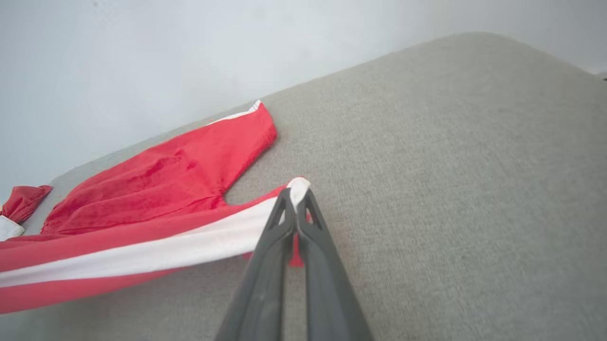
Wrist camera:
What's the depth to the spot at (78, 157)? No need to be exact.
The spot at (78, 157) sits about 71 cm away.
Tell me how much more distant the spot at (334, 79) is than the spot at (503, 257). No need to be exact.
It's 23 cm deeper.
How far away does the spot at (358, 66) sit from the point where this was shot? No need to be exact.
That's 38 cm.
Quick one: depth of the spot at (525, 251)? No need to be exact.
The depth is 14 cm.
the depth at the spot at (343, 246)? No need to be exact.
Its depth is about 18 cm.
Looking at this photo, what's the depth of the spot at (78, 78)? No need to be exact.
It's roughly 55 cm from the lens.
